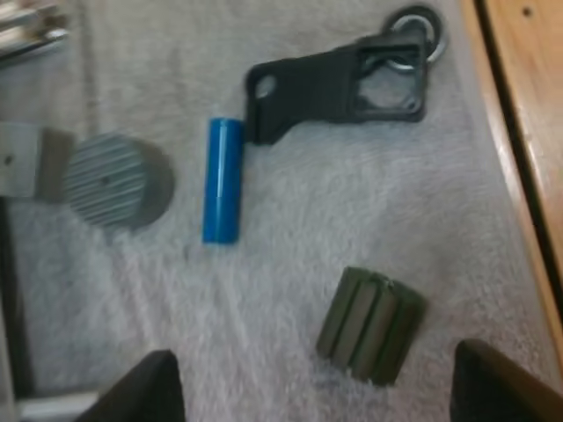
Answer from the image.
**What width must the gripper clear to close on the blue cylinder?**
approximately 1.8 centimetres

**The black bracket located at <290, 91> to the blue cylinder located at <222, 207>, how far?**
approximately 6.8 centimetres

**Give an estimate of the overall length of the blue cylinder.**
approximately 6.5 centimetres

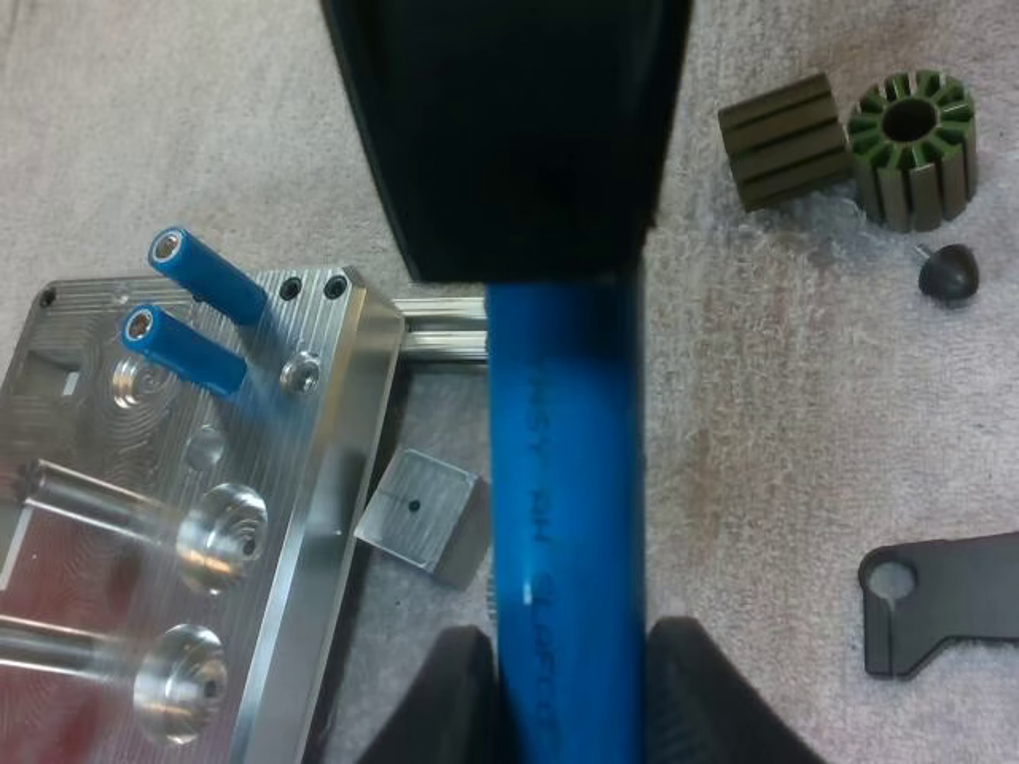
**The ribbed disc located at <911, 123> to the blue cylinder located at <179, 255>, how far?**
approximately 26.0 centimetres

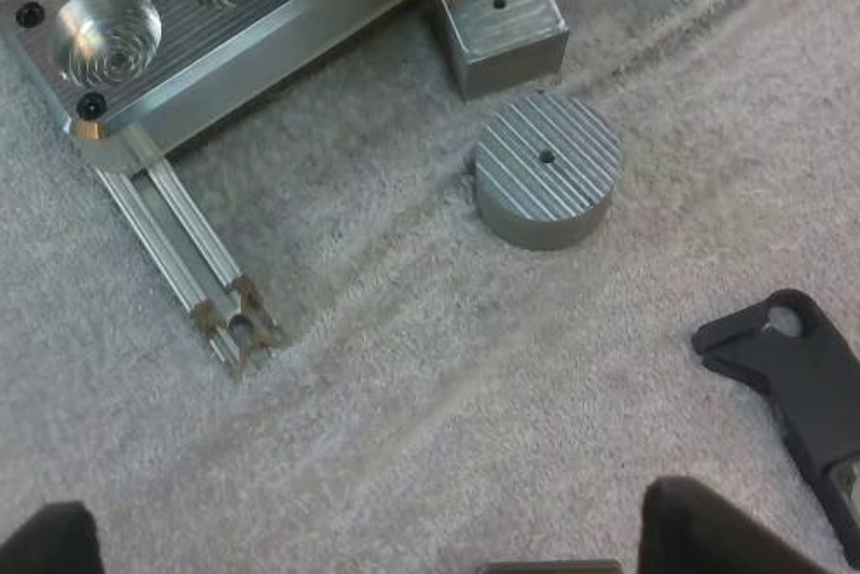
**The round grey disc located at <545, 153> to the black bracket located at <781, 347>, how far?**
approximately 10.1 centimetres

